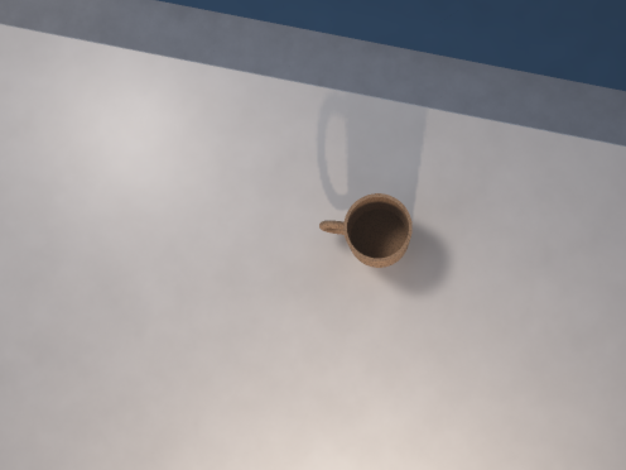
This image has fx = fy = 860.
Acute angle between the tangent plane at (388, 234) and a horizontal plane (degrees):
0 deg
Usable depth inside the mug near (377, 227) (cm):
9.2 centimetres
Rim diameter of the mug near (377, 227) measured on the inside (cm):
7.8 centimetres
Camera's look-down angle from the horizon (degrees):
81 deg
